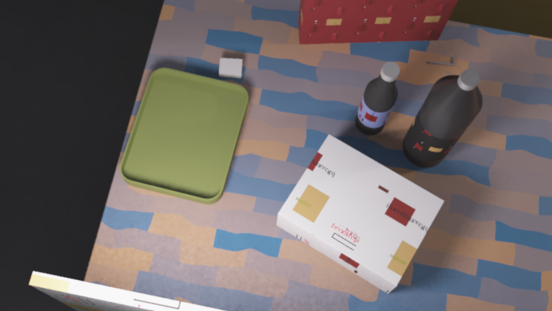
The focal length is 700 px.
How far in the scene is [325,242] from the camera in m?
1.240

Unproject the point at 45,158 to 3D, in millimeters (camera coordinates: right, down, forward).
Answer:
(-750, 9, 2256)

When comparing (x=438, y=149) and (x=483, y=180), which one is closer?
(x=438, y=149)

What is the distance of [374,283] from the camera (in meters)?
1.291

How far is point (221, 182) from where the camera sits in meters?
1.356

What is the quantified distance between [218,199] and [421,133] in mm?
400

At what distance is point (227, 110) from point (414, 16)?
0.414 m

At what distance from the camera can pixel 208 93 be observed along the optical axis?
142.0 centimetres

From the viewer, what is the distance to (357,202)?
1.263 meters

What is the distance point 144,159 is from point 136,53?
1111 millimetres

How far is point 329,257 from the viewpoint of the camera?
4.301ft

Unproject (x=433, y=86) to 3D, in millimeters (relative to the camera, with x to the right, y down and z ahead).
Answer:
(265, -115, 1182)

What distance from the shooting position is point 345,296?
129.2 centimetres

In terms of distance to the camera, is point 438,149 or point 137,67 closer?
point 438,149

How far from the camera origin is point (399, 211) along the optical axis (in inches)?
49.61

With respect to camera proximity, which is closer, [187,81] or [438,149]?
[438,149]

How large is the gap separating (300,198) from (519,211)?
435mm
